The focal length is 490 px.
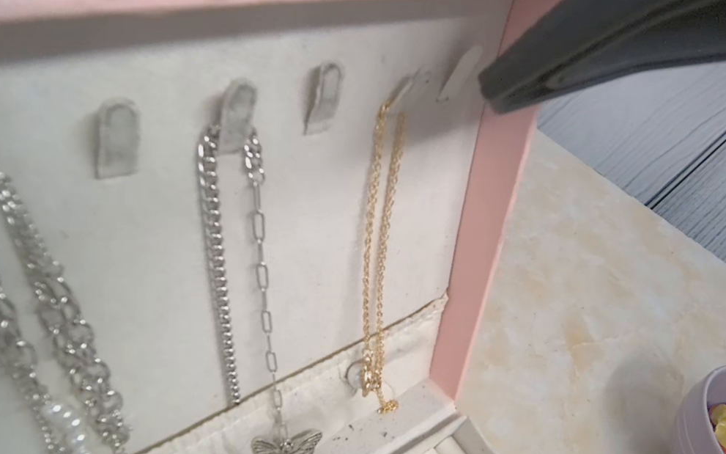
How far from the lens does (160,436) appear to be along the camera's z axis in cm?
14.9

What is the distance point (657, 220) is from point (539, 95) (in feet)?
1.675

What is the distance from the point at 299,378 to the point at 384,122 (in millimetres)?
91

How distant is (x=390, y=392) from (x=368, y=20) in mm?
153

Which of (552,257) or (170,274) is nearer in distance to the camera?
(170,274)

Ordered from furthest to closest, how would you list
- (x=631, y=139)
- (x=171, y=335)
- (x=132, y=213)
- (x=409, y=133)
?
1. (x=631, y=139)
2. (x=409, y=133)
3. (x=171, y=335)
4. (x=132, y=213)

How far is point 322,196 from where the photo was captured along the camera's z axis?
0.148 metres

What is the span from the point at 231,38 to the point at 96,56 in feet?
0.088

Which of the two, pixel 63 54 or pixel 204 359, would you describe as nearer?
pixel 63 54

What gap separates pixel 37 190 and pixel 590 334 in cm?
40.2

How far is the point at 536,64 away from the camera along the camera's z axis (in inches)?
4.12

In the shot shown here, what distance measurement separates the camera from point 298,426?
19.0 cm

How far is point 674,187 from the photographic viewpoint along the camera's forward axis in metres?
0.593

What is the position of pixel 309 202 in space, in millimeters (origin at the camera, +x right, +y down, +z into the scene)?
(-15, -6, 146)

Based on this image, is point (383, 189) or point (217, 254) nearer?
point (217, 254)

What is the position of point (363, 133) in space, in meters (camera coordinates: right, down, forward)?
(0.000, -0.024, 0.146)

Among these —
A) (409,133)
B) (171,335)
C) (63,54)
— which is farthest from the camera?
(409,133)

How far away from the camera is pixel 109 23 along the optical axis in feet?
0.315

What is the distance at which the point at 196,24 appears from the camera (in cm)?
10.5

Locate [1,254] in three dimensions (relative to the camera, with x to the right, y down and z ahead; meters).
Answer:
(-0.075, 0.006, 0.101)

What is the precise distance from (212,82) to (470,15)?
76mm

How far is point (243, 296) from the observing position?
14.6cm

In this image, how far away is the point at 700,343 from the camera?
0.428 m
